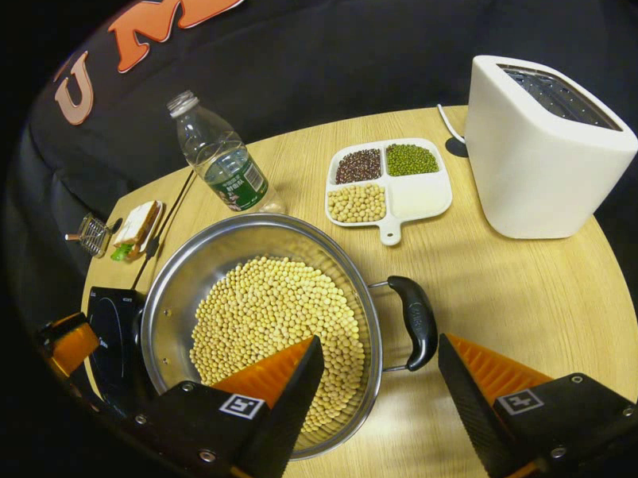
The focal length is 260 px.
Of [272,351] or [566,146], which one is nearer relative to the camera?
[566,146]

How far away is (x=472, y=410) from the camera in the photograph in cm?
6.8

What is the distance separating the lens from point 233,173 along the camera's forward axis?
0.254m

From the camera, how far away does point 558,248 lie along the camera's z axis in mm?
190

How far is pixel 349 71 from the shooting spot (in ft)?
1.413

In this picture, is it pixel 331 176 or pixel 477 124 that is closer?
pixel 477 124

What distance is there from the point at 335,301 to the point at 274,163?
1.040 ft

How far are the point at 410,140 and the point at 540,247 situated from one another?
248 millimetres

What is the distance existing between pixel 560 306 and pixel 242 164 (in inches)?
14.11

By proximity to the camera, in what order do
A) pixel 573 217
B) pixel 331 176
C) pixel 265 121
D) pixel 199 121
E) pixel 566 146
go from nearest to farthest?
1. pixel 566 146
2. pixel 573 217
3. pixel 199 121
4. pixel 331 176
5. pixel 265 121

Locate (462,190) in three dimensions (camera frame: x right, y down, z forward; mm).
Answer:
(170, -69, 278)

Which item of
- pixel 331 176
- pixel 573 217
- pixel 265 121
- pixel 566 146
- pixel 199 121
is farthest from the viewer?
pixel 265 121

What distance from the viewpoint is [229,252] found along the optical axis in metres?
0.296

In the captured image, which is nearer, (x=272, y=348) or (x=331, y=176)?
(x=272, y=348)

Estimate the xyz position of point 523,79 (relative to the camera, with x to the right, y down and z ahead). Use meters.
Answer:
(0.199, -0.199, 0.162)

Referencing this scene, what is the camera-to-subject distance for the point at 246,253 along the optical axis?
0.987 feet

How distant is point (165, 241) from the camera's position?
44.7 centimetres

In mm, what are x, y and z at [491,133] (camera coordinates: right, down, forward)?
(154, -116, 187)

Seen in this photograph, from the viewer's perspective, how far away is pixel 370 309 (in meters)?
0.168

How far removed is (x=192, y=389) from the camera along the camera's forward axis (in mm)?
75

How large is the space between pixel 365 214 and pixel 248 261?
15.1cm

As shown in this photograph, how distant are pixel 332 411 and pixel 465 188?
12.39 inches

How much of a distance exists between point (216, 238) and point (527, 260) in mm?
336
